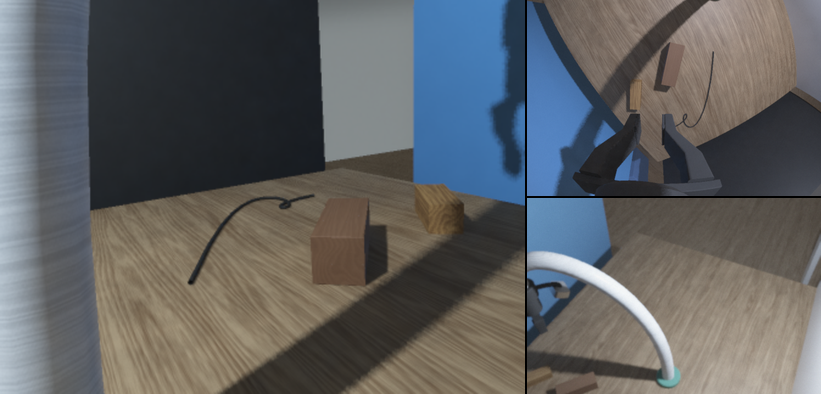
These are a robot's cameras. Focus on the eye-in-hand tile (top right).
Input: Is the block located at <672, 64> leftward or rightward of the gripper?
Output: right
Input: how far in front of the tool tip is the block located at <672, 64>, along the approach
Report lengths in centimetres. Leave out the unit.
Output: 28.2
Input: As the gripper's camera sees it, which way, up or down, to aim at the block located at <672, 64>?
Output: up
